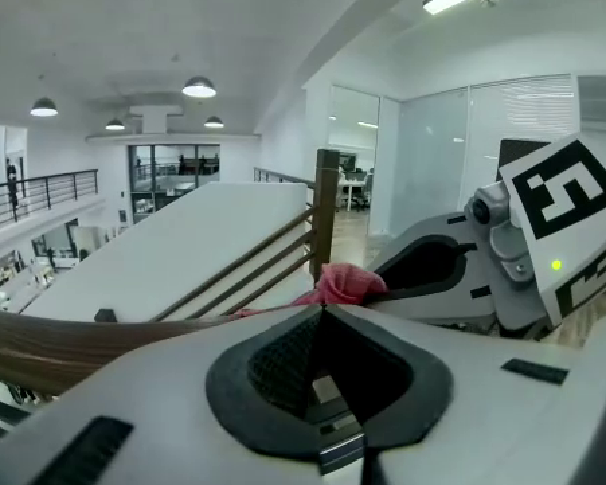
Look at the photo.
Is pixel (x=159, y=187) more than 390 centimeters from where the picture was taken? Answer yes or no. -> yes
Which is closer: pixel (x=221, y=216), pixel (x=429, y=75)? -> pixel (x=221, y=216)
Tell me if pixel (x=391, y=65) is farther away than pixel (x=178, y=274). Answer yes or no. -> yes
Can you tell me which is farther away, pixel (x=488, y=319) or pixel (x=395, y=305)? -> pixel (x=395, y=305)
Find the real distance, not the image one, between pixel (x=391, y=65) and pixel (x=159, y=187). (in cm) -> 834 centimeters
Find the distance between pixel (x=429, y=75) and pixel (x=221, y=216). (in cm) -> 346 centimeters
